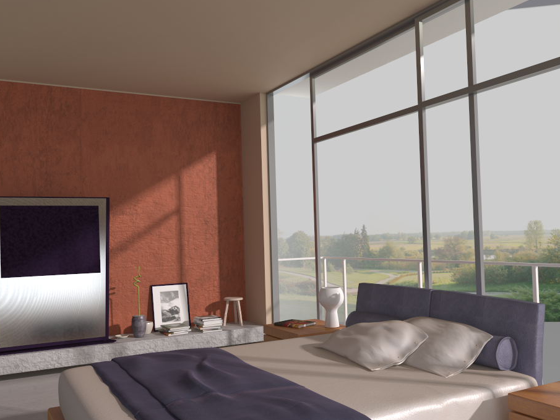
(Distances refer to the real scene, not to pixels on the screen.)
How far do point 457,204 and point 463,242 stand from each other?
1.57m

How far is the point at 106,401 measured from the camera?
2.71 metres

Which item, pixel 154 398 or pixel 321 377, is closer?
pixel 154 398

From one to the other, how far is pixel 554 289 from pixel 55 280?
2094 cm

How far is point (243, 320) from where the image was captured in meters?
7.19

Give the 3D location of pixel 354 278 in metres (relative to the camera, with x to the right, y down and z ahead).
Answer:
(3.18, 2.89, 23.25)

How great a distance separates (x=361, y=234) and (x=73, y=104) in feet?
59.3

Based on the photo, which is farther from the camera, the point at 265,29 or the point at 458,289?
the point at 458,289

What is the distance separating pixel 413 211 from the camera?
22908 millimetres

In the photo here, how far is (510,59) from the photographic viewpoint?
2245cm

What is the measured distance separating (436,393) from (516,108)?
22.1 meters

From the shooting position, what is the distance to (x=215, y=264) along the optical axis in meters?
7.05

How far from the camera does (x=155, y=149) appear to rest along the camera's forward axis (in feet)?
22.2

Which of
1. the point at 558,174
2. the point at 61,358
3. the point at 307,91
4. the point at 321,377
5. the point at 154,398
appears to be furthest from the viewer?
the point at 558,174

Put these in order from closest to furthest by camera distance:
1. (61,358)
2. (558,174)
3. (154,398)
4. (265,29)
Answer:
1. (154,398)
2. (265,29)
3. (61,358)
4. (558,174)

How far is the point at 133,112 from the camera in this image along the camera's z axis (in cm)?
666

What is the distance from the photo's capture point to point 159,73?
5939mm

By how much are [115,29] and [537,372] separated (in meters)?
4.08

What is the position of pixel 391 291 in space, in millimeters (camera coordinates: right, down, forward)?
(848, 622, 4166)

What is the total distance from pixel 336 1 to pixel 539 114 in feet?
67.6

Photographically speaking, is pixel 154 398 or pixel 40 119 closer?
pixel 154 398

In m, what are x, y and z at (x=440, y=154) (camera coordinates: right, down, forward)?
(6.65, -2.28, 22.82)

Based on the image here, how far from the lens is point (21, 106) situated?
607cm
